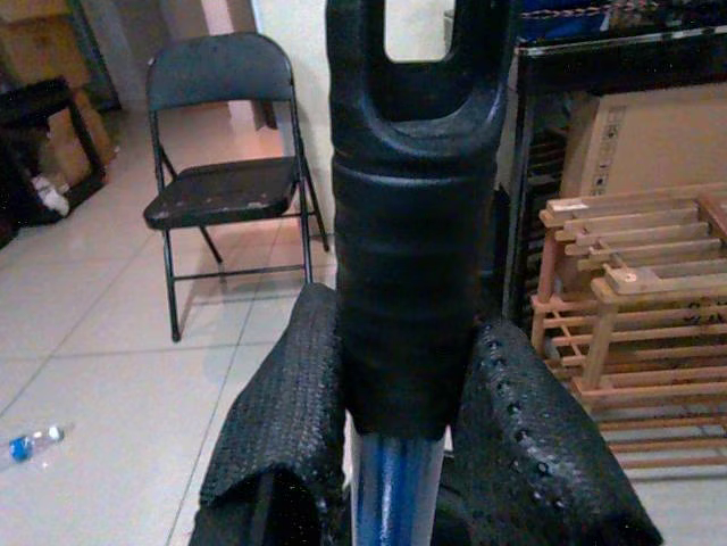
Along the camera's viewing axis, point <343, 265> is 0.076m out.
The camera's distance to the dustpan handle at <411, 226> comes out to 0.065m.
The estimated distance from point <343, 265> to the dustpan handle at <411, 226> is 0.016m.
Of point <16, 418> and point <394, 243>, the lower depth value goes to point <394, 243>.
